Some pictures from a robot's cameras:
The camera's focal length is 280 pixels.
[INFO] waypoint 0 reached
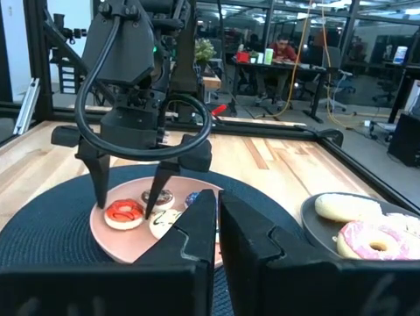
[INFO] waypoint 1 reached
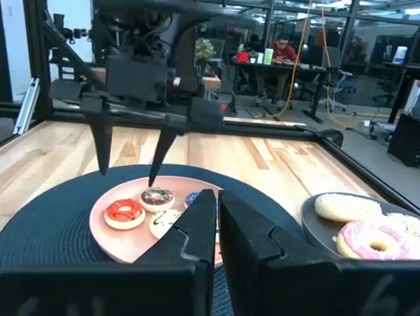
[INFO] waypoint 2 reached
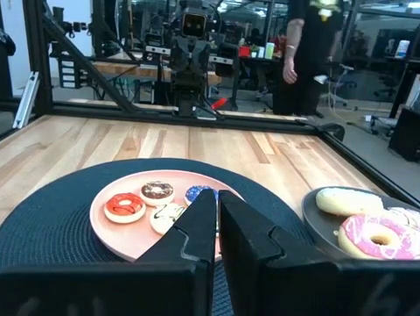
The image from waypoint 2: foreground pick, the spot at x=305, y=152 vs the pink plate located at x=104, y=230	The pink plate located at x=104, y=230
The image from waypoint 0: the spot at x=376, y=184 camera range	553 mm
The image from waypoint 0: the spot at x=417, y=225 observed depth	394 mm
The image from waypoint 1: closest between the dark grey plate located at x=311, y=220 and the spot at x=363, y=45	The dark grey plate located at x=311, y=220
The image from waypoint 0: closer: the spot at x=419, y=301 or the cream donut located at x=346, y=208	The spot at x=419, y=301
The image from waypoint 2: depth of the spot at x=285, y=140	728 mm
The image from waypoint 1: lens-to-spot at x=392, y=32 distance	3903 mm
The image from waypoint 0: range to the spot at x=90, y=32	243 mm
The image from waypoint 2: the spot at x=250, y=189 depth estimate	470 mm
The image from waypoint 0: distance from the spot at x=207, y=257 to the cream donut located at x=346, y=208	384 mm
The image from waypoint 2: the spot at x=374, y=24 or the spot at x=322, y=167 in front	The spot at x=322, y=167
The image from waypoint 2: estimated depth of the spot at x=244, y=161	584 mm
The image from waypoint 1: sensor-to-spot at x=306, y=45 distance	3856 mm
